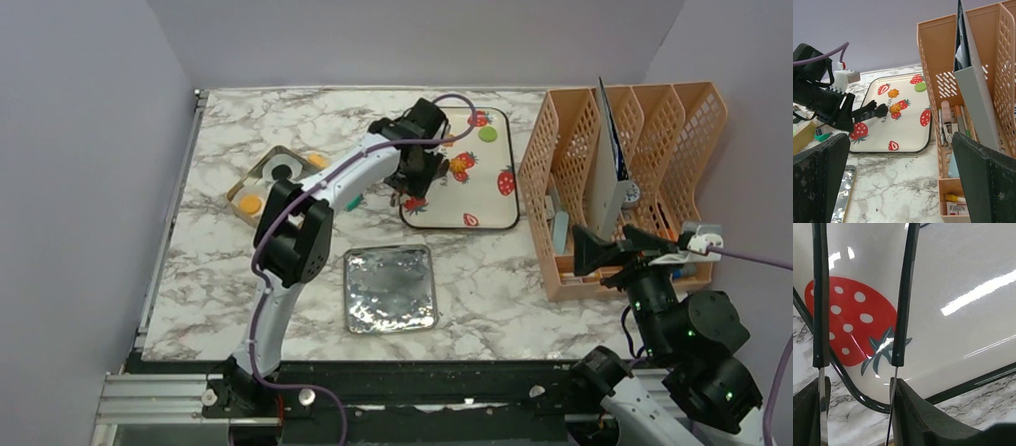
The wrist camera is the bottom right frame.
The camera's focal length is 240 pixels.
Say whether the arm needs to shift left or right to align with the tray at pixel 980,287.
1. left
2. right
2. right
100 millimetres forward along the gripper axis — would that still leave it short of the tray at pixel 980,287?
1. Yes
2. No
2. No
